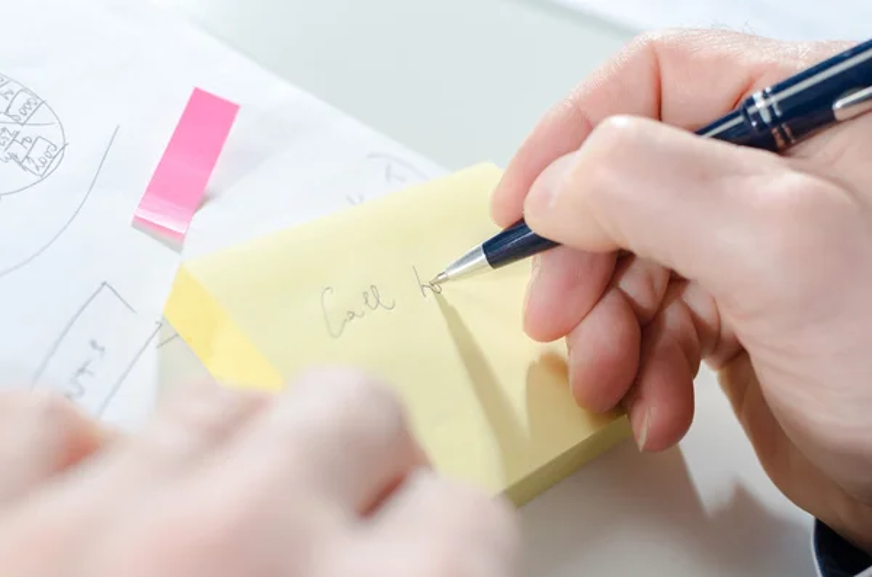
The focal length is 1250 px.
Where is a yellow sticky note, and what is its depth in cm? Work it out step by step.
Pixel: (401, 330)
Endpoints: (192, 260), (624, 430)
Size in the image = √((624 - 192)² + (430 - 260)²) = 464 px
Actual size ≈ 9.2 cm
Depth = focal length × actual size / size in the image = 1250 × 9.2 / 464 = 24.8 cm
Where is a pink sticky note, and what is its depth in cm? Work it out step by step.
Pixel: (186, 166)
Endpoints: (157, 231), (217, 96)
Size in the image = √((217 - 157)² + (231 - 96)²) = 148 px
Actual size ≈ 3.2 cm
Depth = focal length × actual size / size in the image = 1250 × 3.2 / 148 = 27.0 cm
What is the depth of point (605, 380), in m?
0.251
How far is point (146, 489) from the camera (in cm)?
17.7
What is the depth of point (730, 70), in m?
0.267
